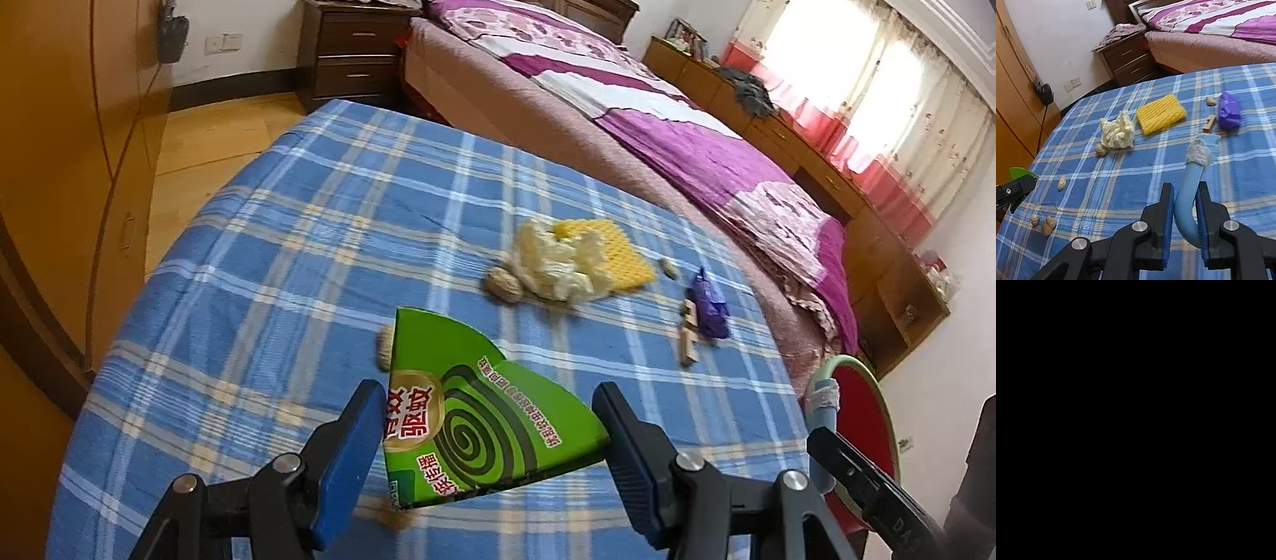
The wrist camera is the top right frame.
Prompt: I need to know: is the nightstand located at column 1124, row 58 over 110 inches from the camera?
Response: No.

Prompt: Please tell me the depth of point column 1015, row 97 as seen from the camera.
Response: About 40.8 inches.

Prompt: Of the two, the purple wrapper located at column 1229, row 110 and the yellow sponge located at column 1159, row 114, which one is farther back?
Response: The yellow sponge.

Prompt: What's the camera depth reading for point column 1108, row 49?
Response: About 63.1 inches.

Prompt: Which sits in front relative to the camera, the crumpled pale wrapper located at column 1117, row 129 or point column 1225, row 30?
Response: The crumpled pale wrapper located at column 1117, row 129.

